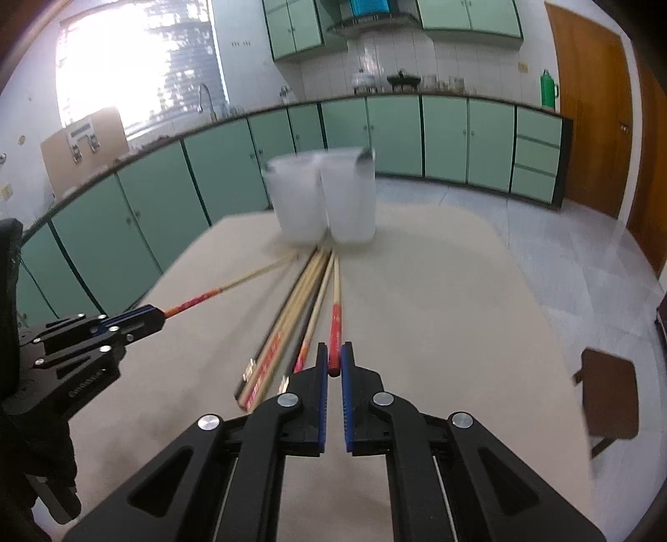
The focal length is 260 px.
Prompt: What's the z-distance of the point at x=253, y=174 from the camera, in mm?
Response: 1582 millimeters

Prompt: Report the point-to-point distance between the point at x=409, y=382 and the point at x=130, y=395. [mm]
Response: 301 millimeters

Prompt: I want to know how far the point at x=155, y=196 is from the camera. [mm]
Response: 1084 millimeters

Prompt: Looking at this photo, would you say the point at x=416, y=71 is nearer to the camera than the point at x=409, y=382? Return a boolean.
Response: false

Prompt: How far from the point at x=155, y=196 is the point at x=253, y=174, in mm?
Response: 706 millimeters

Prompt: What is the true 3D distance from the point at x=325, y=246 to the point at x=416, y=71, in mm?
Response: 2433 millimeters

